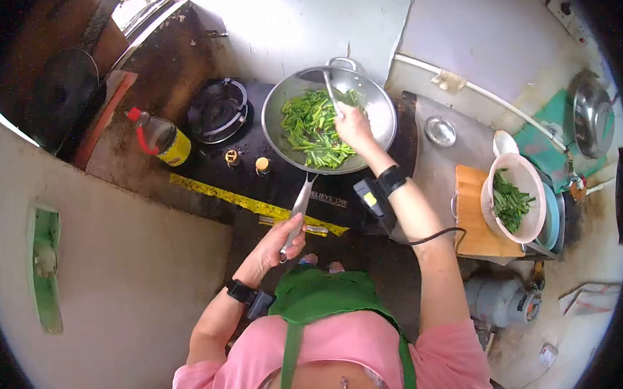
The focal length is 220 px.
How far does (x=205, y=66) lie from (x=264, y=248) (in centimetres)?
72.2

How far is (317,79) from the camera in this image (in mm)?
589

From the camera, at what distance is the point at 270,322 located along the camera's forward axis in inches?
9.45

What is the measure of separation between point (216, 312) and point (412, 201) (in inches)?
15.43

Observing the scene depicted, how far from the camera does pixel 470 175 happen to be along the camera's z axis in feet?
1.842

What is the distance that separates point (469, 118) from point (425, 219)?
2.139 ft

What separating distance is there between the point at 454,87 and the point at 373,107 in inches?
12.01

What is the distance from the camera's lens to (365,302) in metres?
0.494

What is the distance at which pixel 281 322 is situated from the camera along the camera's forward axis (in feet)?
0.785

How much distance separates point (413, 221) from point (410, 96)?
0.563 metres

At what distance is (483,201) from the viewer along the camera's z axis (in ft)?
1.580

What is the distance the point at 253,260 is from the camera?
0.386 meters

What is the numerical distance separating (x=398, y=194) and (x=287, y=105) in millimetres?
424

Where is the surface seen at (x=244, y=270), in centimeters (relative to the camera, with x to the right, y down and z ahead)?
(-12.6, 14.4, 37.6)

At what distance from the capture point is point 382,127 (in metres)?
0.551

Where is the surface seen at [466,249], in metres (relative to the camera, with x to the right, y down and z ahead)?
(0.469, 0.164, 0.514)

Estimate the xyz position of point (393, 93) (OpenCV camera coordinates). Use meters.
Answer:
(0.304, -0.369, 0.690)

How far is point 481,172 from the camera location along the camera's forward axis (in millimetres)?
564
